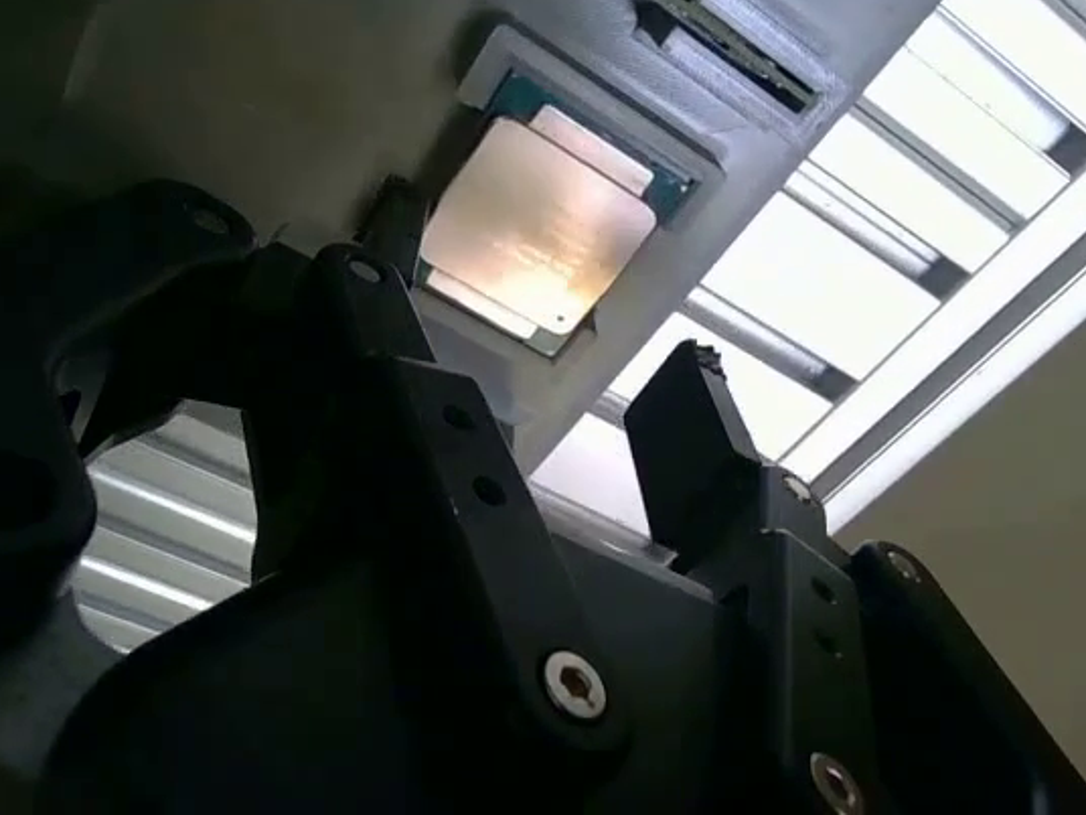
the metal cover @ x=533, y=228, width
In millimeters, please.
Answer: 41 millimeters.
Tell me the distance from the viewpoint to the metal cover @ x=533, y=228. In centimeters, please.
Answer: 17 centimeters.
